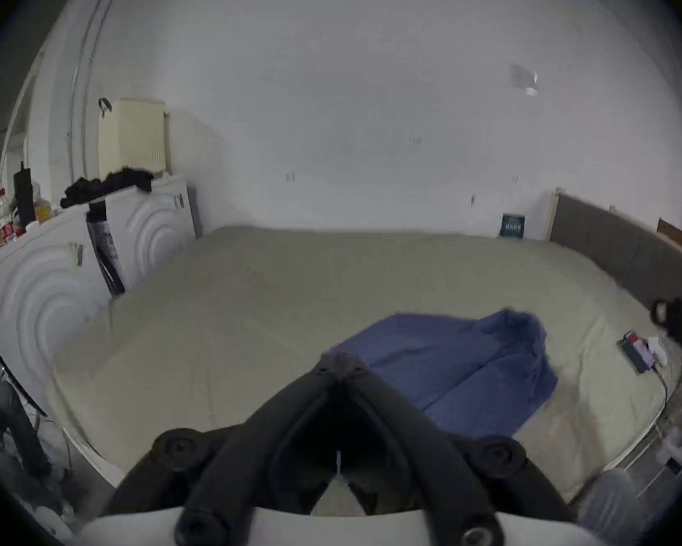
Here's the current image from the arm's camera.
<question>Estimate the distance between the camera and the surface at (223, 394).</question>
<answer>32.9 cm.</answer>
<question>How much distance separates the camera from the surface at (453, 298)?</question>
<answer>57.7 cm.</answer>
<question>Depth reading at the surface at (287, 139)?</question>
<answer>100.7 cm.</answer>
